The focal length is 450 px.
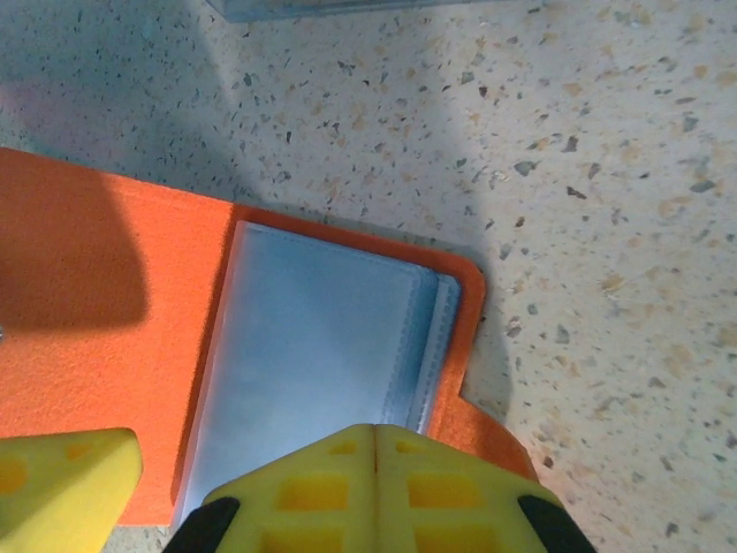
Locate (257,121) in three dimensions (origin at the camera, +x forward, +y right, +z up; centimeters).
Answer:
(14.3, -3.6, 5.1)

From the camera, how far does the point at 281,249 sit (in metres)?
0.113

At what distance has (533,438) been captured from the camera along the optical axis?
0.092 metres

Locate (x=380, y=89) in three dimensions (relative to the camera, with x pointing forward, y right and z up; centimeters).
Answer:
(11.8, 0.3, 5.0)

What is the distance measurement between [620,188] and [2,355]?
0.157m

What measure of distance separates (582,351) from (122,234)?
0.123m

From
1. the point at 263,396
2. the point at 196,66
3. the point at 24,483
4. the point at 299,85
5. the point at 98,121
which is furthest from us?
the point at 98,121

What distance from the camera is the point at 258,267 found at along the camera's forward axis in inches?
4.57

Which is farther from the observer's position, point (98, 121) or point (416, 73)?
point (98, 121)

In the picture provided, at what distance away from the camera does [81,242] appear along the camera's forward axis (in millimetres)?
124

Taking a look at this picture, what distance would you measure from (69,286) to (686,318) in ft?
0.482

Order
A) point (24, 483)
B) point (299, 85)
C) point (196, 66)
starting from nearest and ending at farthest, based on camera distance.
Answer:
point (24, 483) < point (299, 85) < point (196, 66)

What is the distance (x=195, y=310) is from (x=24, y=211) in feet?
0.167

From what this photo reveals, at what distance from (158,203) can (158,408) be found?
0.062 meters

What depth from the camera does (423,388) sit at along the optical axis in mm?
99

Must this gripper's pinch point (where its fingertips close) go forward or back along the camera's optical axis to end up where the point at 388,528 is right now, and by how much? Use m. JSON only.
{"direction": "back", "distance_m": 0.036}

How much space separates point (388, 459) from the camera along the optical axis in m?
0.075

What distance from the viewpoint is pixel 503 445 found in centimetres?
9.4

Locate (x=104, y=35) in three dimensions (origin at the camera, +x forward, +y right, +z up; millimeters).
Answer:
(202, -120, 111)

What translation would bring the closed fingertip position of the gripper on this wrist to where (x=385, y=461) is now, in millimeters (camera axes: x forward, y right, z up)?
(-19, 1, 5)

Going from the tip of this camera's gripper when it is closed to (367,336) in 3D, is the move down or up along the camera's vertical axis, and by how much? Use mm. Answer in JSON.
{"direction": "up", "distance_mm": 22}

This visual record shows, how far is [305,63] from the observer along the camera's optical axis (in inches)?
5.23

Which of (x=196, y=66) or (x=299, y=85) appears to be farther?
(x=196, y=66)

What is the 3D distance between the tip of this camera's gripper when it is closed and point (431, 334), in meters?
0.026

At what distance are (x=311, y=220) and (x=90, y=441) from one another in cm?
7.5

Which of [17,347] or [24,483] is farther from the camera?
[17,347]

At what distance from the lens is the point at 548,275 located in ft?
0.303
